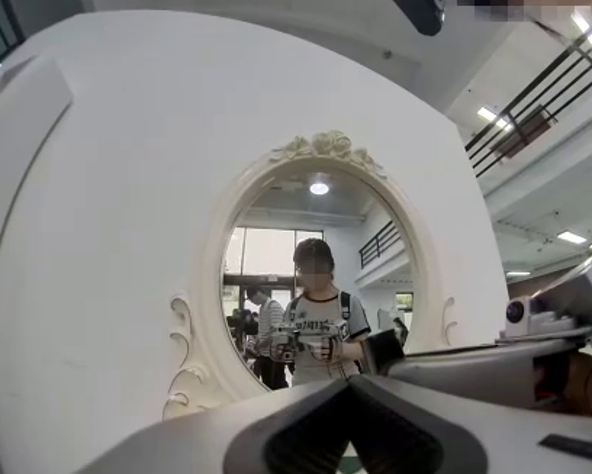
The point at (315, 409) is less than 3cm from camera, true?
no

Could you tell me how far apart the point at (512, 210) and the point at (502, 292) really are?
237.5cm

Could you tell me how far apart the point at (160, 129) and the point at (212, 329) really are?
55.1cm

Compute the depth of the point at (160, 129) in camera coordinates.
56.4cm

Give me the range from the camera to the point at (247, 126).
57.2cm

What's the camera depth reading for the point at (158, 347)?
35.5cm

